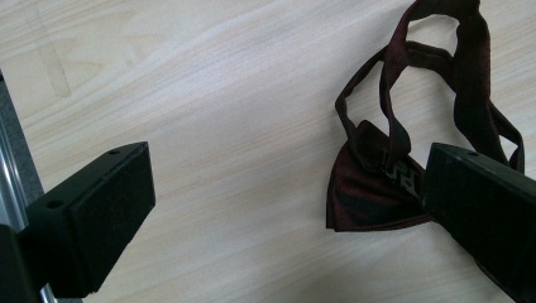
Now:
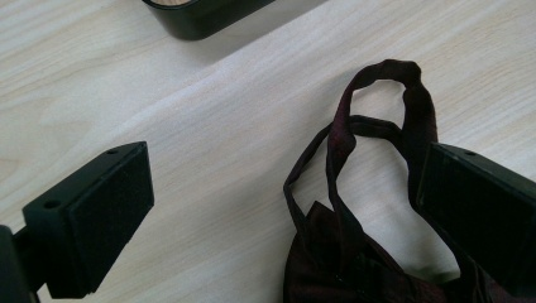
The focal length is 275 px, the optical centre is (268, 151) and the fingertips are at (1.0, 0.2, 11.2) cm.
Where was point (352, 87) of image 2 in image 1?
[408, 16]
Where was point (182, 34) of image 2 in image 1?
out of view
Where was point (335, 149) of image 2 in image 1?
[392, 62]
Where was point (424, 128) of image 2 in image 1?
[477, 52]
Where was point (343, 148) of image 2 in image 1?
[398, 61]
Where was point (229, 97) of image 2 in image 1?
[291, 22]
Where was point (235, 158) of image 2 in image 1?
[292, 77]
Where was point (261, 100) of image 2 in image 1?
[320, 26]
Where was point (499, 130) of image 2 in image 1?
out of view
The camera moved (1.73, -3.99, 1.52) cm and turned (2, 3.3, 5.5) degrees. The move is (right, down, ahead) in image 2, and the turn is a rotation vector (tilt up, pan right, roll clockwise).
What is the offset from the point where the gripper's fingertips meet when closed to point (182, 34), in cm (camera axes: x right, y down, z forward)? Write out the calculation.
In image 1: out of view, so can't triangulate
Depth ≈ 13.7 cm
Right of the camera = (x − centre x) × depth ÷ focal length = (182 − 268) × 13.7 ÷ 275 = -4.3 cm
Down from the camera = (y − centre y) × depth ÷ focal length = (34 − 151) × 13.7 ÷ 275 = -5.8 cm
Offset = (right, down, depth) − fingertips = (-4.3, -5.8, 13.7) − (1.0, 0.2, 11.2) = (-5.3, -6.0, 2.5) cm
Between the fingers? no
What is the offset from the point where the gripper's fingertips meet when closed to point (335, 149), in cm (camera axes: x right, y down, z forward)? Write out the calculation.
In image 1: (392, 62)
Lens distortion: small
Without the rotation = (392, 62) rotated by (-2, -3.3, -5.5) degrees = (364, 64)
Shift in y = 64 − 149 = -85 px
Pixels from centre = 64 − 151 = -87 px
Depth = (focal length × move down − pixels from centre × move ahead) ÷ shift = (275 × (-3.99) − (-87) × 1.52) ÷ (-85) = (-1097.25 − (-132.24)) ÷ (-85) = -965.01 ÷ (-85) = 11.4 cm
Right of the camera = (x − centre x) × depth ÷ focal length = (335 − 268) × 11.4 ÷ 275 = 2.8 cm
Down from the camera = (y − centre y) × depth ÷ focal length = (149 − 151) × 11.4 ÷ 275 = -0.1 cm
Offset = (right, down, depth) − fingertips = (2.8, -0.1, 11.4) − (1.0, 0.2, 11.2) = (1.8, -0.3, 0.2) cm
Between the fingers? yes
